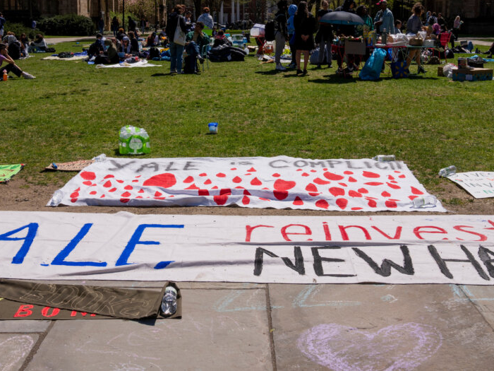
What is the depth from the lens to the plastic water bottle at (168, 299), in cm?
375.4
